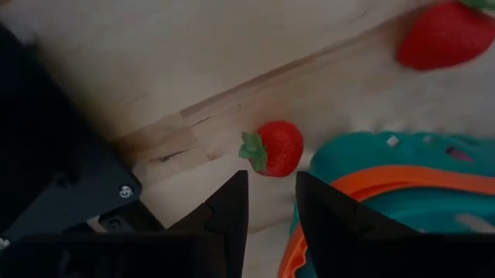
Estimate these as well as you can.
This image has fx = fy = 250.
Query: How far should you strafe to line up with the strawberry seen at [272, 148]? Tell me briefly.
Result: Something like 0.4cm to the right.
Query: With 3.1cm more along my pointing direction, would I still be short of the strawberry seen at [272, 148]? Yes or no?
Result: yes
